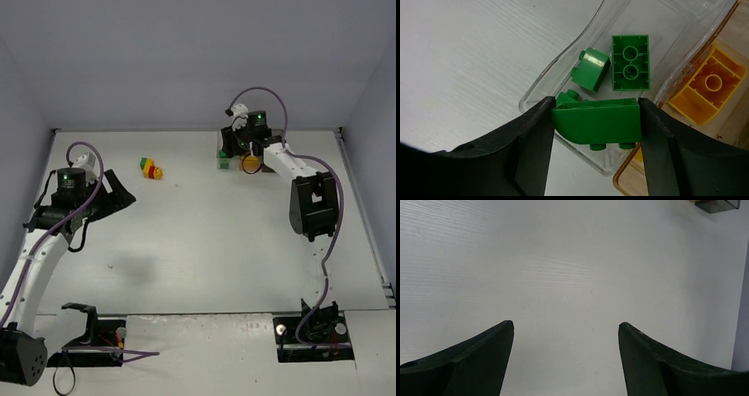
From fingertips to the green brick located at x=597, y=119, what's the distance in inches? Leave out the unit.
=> 1.0
